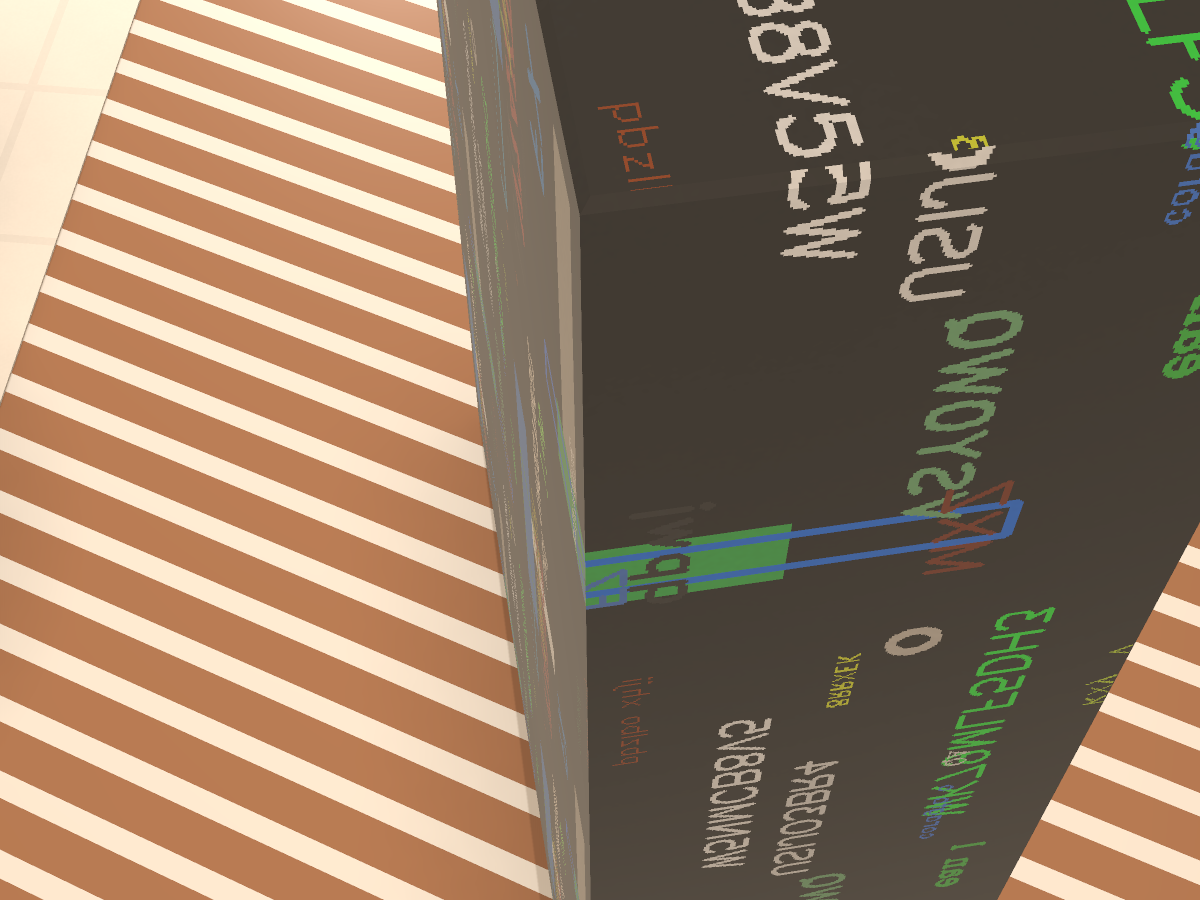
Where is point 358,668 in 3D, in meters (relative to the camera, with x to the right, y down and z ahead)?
(-0.055, 0.049, 0.408)

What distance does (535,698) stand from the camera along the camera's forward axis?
31.4cm

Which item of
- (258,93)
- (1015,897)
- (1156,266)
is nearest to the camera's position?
(1156,266)

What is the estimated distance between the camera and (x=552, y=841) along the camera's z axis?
1.077 feet

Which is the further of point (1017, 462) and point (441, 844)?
point (441, 844)

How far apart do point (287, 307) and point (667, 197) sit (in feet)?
1.188

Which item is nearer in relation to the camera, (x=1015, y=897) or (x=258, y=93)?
(x=1015, y=897)

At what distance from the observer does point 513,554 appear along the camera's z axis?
32.6cm

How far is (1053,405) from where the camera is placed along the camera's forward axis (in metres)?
0.140

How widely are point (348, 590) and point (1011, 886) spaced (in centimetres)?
16.1

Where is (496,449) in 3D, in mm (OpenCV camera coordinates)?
(-20, 0, 341)

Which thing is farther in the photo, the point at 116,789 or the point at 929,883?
the point at 116,789

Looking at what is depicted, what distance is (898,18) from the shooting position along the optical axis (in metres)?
0.121

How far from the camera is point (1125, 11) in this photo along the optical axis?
12.1 cm

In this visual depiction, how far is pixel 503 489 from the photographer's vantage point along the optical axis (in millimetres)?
333

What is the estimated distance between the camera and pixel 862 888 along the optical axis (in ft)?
0.755

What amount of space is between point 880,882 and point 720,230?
136 millimetres

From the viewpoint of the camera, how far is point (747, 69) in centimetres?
11.8

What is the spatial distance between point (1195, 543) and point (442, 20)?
0.733 ft

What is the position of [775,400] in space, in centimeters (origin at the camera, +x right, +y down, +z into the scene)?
(1.3, -0.4, 13.3)

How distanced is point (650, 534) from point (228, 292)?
0.339 m

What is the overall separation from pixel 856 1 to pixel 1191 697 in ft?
1.037

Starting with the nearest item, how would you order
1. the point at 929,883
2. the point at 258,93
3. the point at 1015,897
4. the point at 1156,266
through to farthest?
the point at 1156,266 → the point at 929,883 → the point at 1015,897 → the point at 258,93
